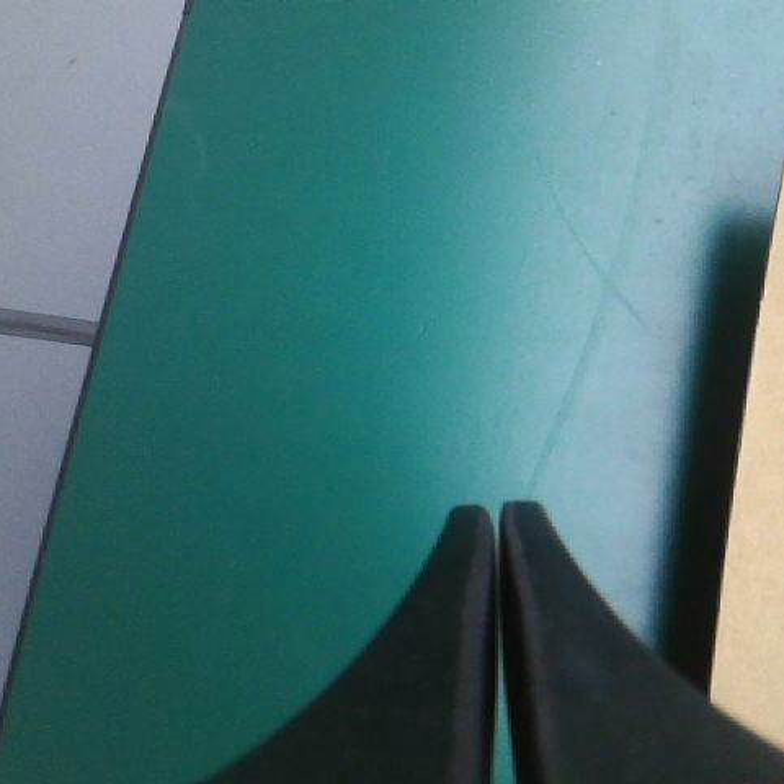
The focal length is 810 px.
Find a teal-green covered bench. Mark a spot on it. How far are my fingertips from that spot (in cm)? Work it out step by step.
Where the fingertips would meet: at (498, 563), depth ≈ 12.0 cm
Teal-green covered bench: at (350, 245), depth ≈ 32.6 cm
Forward = object depth - fingertip depth = 32.6 - 12.0 = 20.6 cm
Right of the fingertips ≈ -5.7 cm
Down from the fingertips ≈ -7.4 cm
Total distance = √(forward² + right² + down²) = √(20.6² + (-5.7)² + (-7.4)²) = 22.6 cm
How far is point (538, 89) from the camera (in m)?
0.342
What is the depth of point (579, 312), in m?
0.325
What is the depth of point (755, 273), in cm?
33.2
